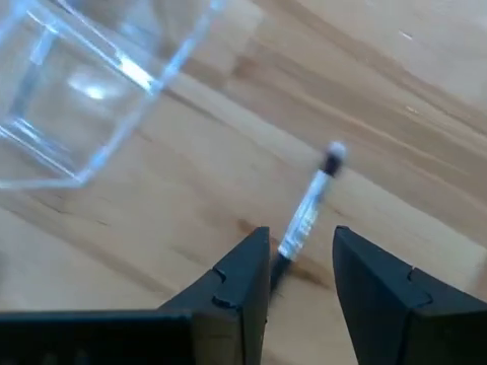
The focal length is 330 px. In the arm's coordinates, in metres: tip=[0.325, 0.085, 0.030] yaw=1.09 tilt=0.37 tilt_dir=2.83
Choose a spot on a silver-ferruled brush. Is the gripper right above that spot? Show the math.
Silver-ferruled brush: pixel (306, 212)
Going straight down, the gripper lands at: (304, 224)
Gap right in the image ~ 0.001 m
Gap up in the image ~ 0.006 m
Image right, in the arm's axes = (cos(yaw), sin(yaw)) = (cos(1.09), sin(1.09)) = (0.462, 0.887)
Image up, in the arm's axes = (-sin(yaw), cos(yaw)) = (-0.887, 0.462)
Move = gap right * image right + gap up * image up = 0.001 * (0.462, 0.887) + 0.006 * (-0.887, 0.462) = (-0.005, 0.004) m
Goal = tip + move = (0.325, 0.085) + (-0.005, 0.004) = (0.320, 0.089) m
Length of the move = sqrt((-0.005)**2 + 0.004**2) = 0.006 m
Lined up (within 0.02 m)? 0.006 < 0.02, so yes
